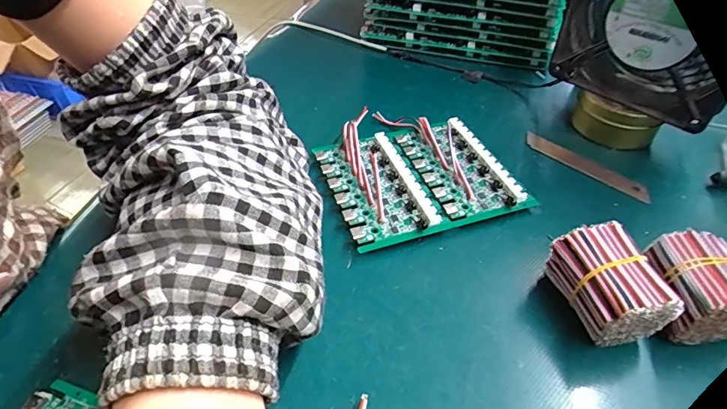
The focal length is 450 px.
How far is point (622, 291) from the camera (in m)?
0.21
